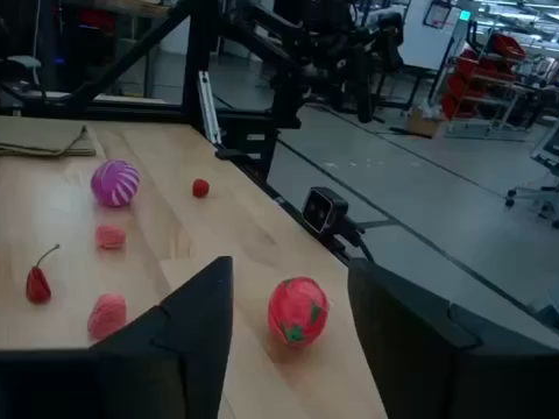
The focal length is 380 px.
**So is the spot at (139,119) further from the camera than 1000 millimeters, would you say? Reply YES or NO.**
NO

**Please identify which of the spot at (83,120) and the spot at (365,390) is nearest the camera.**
spot at (365,390)

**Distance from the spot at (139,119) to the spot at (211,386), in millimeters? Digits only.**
739

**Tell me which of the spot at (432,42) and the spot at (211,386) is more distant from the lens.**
spot at (432,42)

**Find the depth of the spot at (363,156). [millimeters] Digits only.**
4224

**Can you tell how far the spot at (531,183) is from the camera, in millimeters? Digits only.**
4328

